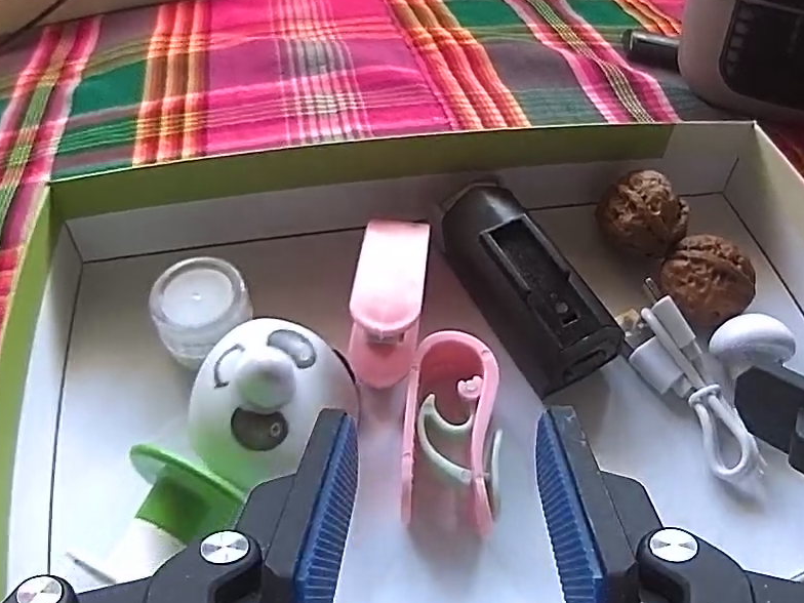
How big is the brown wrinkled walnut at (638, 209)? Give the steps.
Actual size ≈ 2.7 cm
Endpoints: (612, 185), (674, 244)
Size in pixels = √((674 - 612)² + (244 - 185)²) = 86 px
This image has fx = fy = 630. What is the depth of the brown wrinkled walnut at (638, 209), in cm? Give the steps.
Depth = focal length × actual size / size in pixels = 630 × 2.7 / 86 = 19.8 cm
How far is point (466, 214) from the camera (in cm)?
18.1
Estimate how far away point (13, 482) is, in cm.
11.3
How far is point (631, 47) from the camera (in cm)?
30.3
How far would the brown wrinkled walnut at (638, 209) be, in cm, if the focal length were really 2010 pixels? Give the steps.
Depth = focal length × actual size / size in pixels = 2010 × 2.7 / 86 = 63.1 cm
